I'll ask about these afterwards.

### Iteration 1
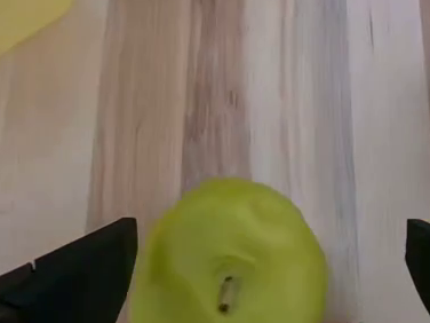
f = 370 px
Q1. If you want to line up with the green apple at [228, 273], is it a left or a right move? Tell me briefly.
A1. Hmm, left.


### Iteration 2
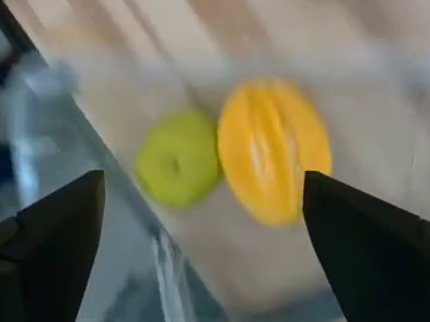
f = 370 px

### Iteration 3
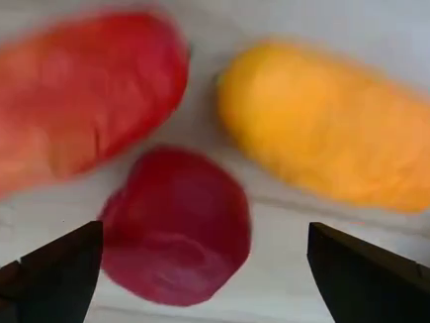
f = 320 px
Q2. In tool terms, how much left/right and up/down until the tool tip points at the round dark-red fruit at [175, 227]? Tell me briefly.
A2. 0.4 inches left and 0.1 inches up should do it.

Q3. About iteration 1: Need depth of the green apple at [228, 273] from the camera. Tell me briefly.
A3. About 4.4 inches from the camera.

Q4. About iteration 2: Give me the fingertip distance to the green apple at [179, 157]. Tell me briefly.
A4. It's 6.0 inches.

